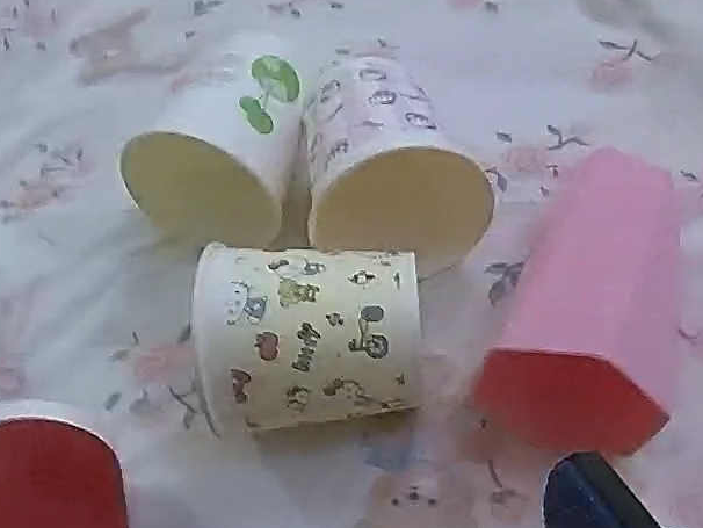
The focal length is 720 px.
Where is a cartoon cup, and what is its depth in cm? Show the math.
Location: (302, 335)
Opposite edges: (195, 338), (420, 338)
Size in pixels = 420 - 195 = 225 px
True size ≈ 7.0 cm
Depth = focal length × true size / size in pixels = 720 × 7.0 / 225 = 22.4 cm
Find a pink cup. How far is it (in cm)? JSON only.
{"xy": [585, 356], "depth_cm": 18.3}
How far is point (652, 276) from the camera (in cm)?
20.0
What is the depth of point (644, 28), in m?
0.30
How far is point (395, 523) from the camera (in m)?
0.23
